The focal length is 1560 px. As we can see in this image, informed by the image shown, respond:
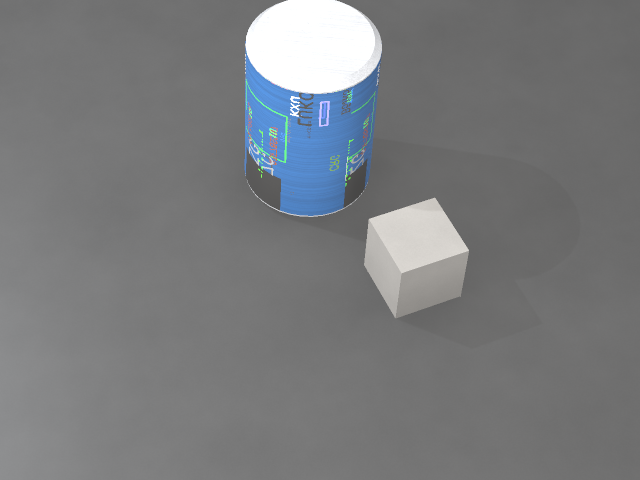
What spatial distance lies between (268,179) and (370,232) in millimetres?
71

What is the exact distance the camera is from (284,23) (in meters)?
0.846

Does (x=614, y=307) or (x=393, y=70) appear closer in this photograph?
(x=614, y=307)

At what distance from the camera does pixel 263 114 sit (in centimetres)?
84.8

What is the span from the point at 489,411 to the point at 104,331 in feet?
0.696

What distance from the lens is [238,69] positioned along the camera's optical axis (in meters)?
0.978

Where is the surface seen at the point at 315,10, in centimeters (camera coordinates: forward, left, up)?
(85.4, 0.2, 12.6)

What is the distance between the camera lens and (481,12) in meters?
1.020

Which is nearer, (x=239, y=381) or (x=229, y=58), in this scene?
(x=239, y=381)

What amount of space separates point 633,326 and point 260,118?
237mm

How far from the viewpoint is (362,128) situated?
0.860 meters

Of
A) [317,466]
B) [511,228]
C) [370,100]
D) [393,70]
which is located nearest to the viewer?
[317,466]

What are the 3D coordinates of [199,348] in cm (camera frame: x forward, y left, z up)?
(84.2, 6.5, -5.9)

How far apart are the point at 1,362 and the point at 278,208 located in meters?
0.182

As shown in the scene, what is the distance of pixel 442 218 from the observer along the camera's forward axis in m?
0.854

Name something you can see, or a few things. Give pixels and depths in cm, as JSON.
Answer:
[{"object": "block", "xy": [415, 257], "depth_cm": 83.6}]

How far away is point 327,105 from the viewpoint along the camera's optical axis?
828 millimetres

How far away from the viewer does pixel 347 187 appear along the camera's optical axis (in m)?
0.890
